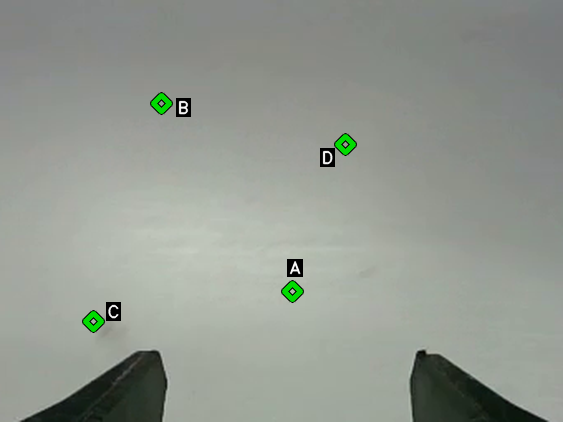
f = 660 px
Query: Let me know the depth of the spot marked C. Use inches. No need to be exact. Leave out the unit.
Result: 14
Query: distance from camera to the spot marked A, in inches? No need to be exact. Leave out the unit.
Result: 13
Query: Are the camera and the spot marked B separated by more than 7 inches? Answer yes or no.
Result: Yes
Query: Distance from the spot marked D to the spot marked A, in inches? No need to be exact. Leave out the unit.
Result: 3
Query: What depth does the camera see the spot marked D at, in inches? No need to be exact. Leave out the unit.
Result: 13
